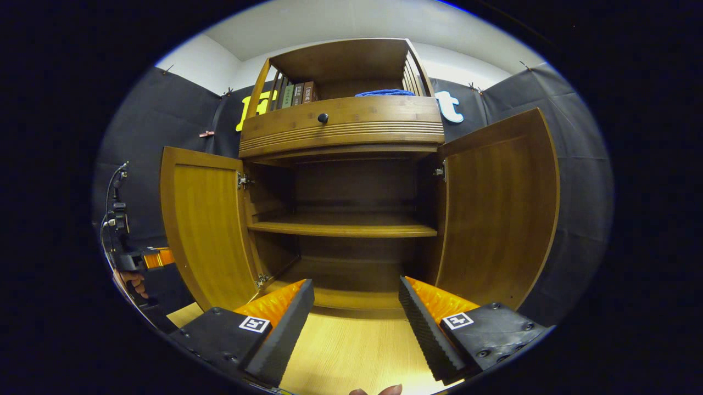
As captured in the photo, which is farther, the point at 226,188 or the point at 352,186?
the point at 352,186

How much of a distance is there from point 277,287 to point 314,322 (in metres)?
0.199

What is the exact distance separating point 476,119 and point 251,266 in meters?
1.522

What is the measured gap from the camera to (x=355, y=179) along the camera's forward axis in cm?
76.7

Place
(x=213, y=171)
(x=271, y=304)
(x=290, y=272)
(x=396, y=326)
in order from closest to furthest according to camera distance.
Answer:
(x=271, y=304) < (x=213, y=171) < (x=396, y=326) < (x=290, y=272)

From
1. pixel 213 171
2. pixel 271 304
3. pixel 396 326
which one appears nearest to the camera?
pixel 271 304

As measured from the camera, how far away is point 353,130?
0.371m

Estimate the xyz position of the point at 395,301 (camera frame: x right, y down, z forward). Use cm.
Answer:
(14.1, 37.6, 48.8)

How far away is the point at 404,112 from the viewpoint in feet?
1.157

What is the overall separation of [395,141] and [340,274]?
0.628 m

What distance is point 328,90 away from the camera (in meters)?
0.732

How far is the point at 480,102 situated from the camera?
853 mm

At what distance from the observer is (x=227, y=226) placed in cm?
37.5

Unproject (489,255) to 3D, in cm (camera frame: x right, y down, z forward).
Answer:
(20.2, 9.0, 19.1)

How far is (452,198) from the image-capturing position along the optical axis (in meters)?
0.321

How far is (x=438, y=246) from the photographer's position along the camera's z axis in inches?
15.24

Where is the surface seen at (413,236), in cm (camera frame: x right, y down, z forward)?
(14.8, 9.4, 40.2)

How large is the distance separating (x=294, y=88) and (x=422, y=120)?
61.7cm

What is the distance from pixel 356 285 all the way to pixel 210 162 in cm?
65.9

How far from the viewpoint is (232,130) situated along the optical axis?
81.9cm

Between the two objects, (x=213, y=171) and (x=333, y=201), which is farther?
(x=333, y=201)

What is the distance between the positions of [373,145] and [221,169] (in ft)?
1.255

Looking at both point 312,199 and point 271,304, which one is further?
point 312,199
